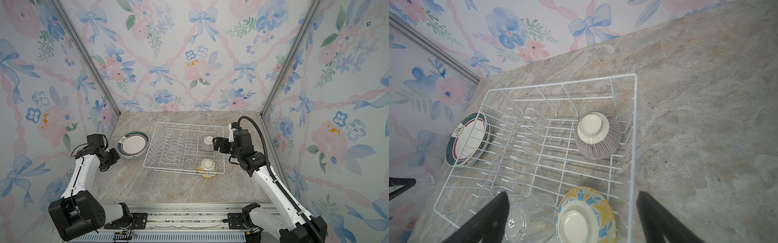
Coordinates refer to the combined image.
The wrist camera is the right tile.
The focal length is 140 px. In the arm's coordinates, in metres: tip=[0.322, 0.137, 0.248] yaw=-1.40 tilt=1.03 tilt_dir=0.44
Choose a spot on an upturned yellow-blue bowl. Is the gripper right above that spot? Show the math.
Upturned yellow-blue bowl: pixel (585, 215)
Spot straight below the gripper: (616, 200)
Error right in the image: about -0.044 m
Error up in the image: about -0.020 m
Image right, in the arm's axes = (cos(yaw), sin(yaw)) = (cos(-1.40), sin(-1.40)) = (0.170, -0.985)
Image up, in the arm's axes = (-sin(yaw), cos(yaw)) = (0.985, 0.170)
Move = error right * image right + error up * image up = -0.044 * (0.170, -0.985) + (-0.020) * (0.985, 0.170) = (-0.027, 0.040) m
Goal = tip + move = (0.322, 0.137) + (-0.027, 0.040) = (0.295, 0.177) m
Length of the move = sqrt((-0.027)^2 + 0.040^2) = 0.048 m
Lined up (within 0.02 m)? 0.048 >= 0.02, so no
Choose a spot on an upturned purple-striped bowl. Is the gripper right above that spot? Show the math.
Upturned purple-striped bowl: pixel (597, 135)
Spot straight below the gripper: (616, 200)
Error right in the image: about -0.012 m
Error up in the image: about 0.109 m
Image right, in the arm's axes = (cos(yaw), sin(yaw)) = (cos(-1.40), sin(-1.40)) = (0.170, -0.985)
Image up, in the arm's axes = (-sin(yaw), cos(yaw)) = (0.985, 0.170)
Move = error right * image right + error up * image up = -0.012 * (0.170, -0.985) + 0.109 * (0.985, 0.170) = (0.105, 0.030) m
Goal = tip + move = (0.322, 0.137) + (0.105, 0.030) = (0.427, 0.167) m
Length of the move = sqrt(0.105^2 + 0.030^2) = 0.109 m
Lined up (within 0.02 m)? 0.109 >= 0.02, so no
